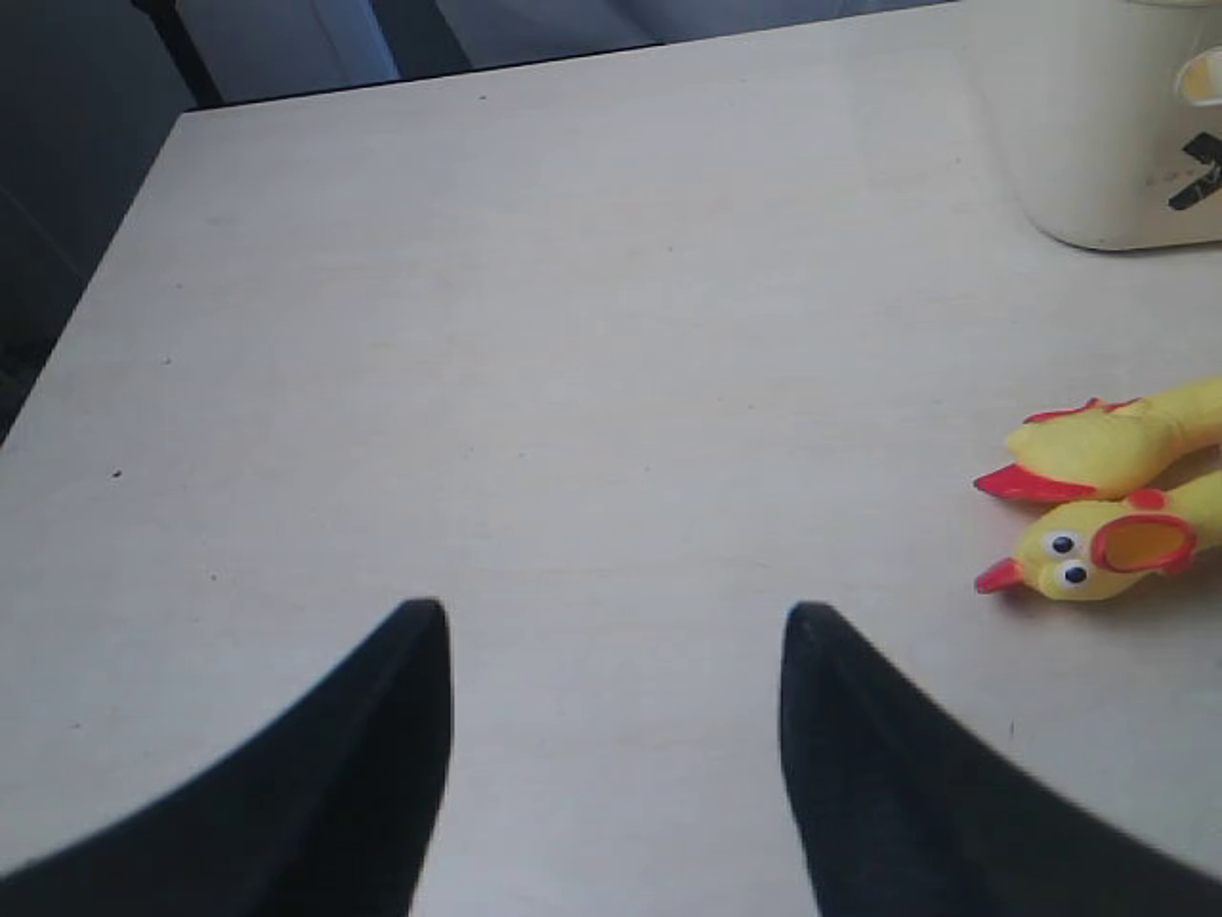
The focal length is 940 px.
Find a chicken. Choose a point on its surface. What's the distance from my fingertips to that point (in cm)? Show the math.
Where the fingertips would meet: at (622, 665), depth ~ 12.0 cm
Chicken: at (1089, 549), depth ~ 33.6 cm
Forward = object depth - fingertip depth = 33.6 - 12.0 = 21.6 cm
Right of the fingertips ~ 16.8 cm
Down from the fingertips ~ 1.6 cm
Straight-line distance = sqrt(forward**2 + right**2 + down**2) = sqrt(21.6**2 + 16.8**2 + 1.6**2) = 27.4 cm
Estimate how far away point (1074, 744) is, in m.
0.342
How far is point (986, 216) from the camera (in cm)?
50.9
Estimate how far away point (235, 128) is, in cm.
70.3
